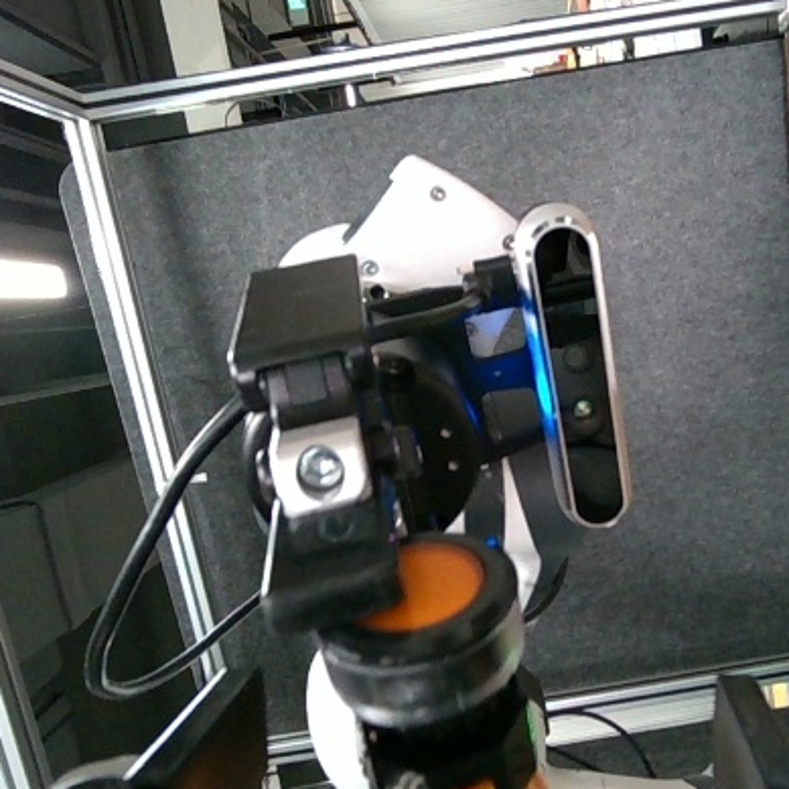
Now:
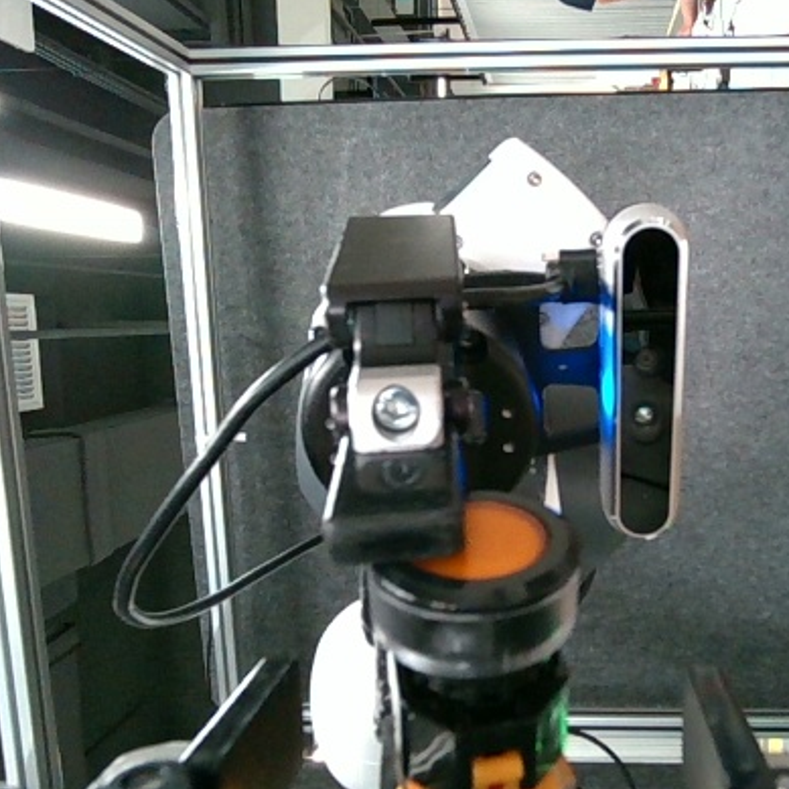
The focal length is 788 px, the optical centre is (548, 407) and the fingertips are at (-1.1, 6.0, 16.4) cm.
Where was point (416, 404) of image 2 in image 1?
[339, 460]
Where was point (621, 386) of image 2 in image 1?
[555, 384]
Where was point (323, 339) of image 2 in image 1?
[241, 402]
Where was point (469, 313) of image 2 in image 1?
[390, 346]
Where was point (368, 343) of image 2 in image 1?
[283, 407]
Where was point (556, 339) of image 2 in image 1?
[487, 347]
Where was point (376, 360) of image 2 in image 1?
[294, 421]
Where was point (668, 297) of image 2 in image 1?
[585, 293]
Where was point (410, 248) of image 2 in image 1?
[313, 301]
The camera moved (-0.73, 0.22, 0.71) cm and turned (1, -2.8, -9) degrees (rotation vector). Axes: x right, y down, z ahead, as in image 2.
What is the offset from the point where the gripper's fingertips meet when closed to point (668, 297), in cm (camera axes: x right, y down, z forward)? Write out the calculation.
In image 1: (585, 293)
Lens distortion: small
Without the rotation = (585, 293) rotated by (-1, 2.8, 9) degrees = (640, 317)
Parallax in x = 640 - 668 = -28 px
Pixels from centre = 640 - 548 = 92 px
Depth = (focal length * move right - pixels from centre * move ahead) / parallax = (788 * (-0.73) - 92 * 0.71) / (-28) = (-575.24 - 65.32) / (-28) = -640.56 / (-28) = 22.9 cm
Right of the camera = (x - centre x) * depth / focal length = (668 - 548) * 22.9 / 788 = 3.5 cm
Down from the camera = (y - centre y) * depth / focal length = (297 - 407) * 22.9 / 788 = -3.2 cm
Offset = (right, down, depth) - fingertips = (3.5, -3.2, 22.9) - (-1.1, 6.0, 16.4) = (4.6, -9.2, 6.5) cm
Is that point where the fingertips would close? no
